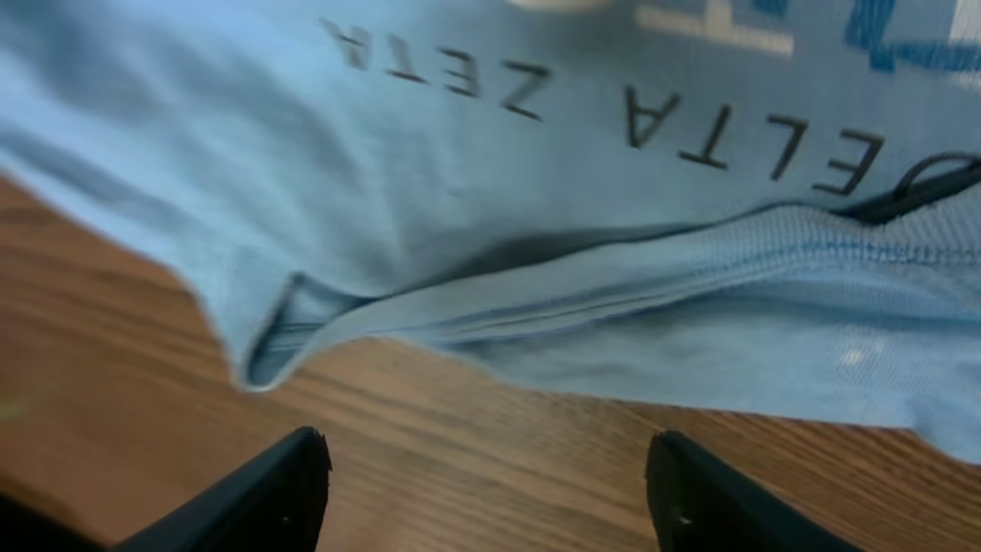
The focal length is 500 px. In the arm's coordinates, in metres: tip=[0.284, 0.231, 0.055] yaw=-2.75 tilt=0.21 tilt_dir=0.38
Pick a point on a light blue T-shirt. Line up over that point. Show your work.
Light blue T-shirt: pixel (501, 183)
Where the gripper would land: (530, 306)
Error right in the picture ≈ -0.010 m
Error up in the picture ≈ 0.036 m
Picture right, in the arm's axes = (cos(yaw), sin(yaw)) = (cos(-2.75), sin(-2.75)) = (-0.924, -0.382)
Picture up, in the arm's axes = (-sin(yaw), cos(yaw)) = (0.382, -0.924)
Move = error right × picture right + error up × picture up = -0.010 × (-0.924, -0.382) + 0.036 × (0.382, -0.924) = (0.023, -0.029) m
New position = tip + move = (0.284, 0.231) + (0.023, -0.029) = (0.307, 0.202) m
Length of the move = √(0.023² + (-0.029)²) = 0.037 m
Already lined up (within 0.02 m)? 0.037 ≥ 0.02, so no
